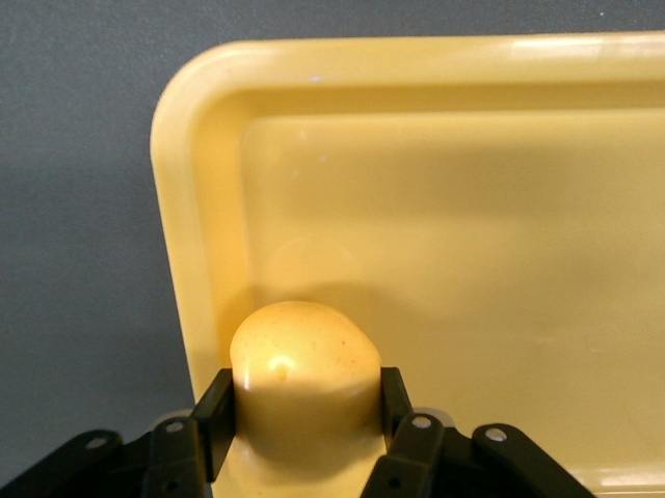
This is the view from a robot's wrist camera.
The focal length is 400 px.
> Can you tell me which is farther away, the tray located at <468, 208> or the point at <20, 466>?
the point at <20, 466>
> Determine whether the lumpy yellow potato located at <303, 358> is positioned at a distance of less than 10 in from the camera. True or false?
true
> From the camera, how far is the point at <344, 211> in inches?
around 6.9 in
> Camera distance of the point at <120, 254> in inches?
around 7.2 in
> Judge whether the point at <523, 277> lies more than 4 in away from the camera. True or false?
true
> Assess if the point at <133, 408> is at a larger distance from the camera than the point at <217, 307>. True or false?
true
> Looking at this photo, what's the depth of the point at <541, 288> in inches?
around 7.4 in
